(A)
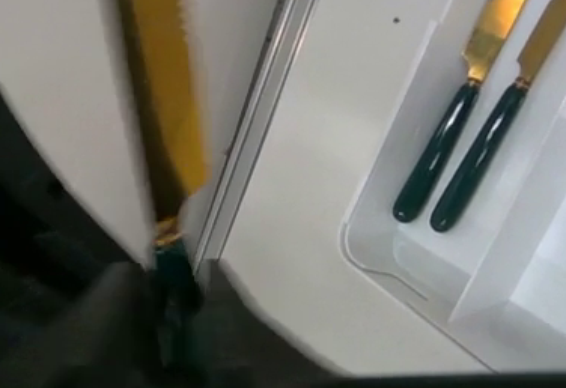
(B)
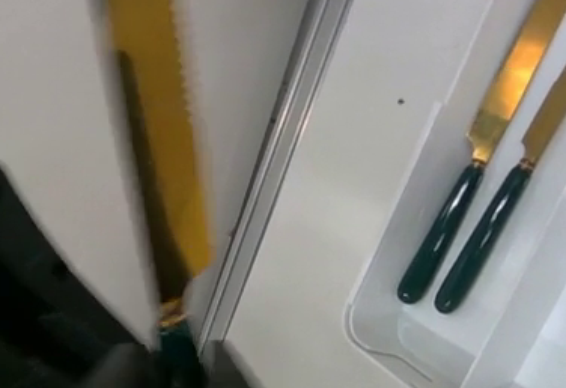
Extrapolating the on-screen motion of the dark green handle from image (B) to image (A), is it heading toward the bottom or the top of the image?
the top
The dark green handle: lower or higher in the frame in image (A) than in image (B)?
higher
